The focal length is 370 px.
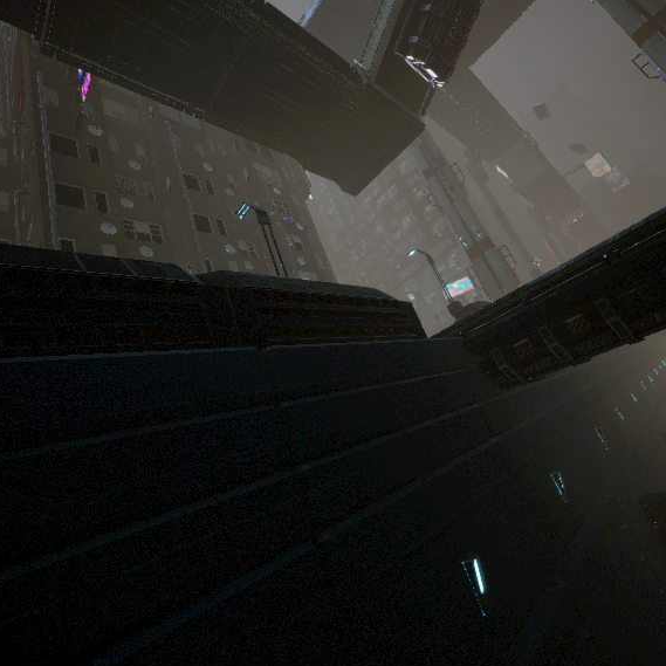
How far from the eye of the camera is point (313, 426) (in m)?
5.85

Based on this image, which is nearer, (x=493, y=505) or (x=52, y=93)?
(x=493, y=505)

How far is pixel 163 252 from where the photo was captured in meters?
19.4

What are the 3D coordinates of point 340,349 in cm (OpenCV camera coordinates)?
(13, 30, 712)

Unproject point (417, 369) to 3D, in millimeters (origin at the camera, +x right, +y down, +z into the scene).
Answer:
(1918, 809, 8599)

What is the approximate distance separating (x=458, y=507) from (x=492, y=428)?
2.98m

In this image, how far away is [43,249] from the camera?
5397mm

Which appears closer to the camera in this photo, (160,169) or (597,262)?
(597,262)

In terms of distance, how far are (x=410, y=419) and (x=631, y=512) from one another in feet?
37.9

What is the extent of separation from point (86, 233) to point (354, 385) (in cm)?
1447

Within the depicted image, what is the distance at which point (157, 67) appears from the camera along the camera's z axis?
1452cm

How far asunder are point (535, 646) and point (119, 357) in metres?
8.44

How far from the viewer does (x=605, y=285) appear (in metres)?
8.46

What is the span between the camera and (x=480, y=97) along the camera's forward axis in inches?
1661

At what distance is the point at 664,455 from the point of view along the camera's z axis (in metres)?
21.0

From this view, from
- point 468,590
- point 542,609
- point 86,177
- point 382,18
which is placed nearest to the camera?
point 468,590

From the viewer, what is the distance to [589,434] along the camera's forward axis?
590 inches

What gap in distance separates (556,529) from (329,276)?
70.5ft

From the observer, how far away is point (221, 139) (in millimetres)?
27274

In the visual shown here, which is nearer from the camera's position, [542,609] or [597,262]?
[542,609]

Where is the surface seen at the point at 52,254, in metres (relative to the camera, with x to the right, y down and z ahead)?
(-4.06, -1.14, 5.33)

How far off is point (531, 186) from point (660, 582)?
6039 centimetres

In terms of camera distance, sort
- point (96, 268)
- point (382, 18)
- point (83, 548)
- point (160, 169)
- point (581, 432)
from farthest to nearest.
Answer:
1. point (160, 169)
2. point (382, 18)
3. point (581, 432)
4. point (96, 268)
5. point (83, 548)
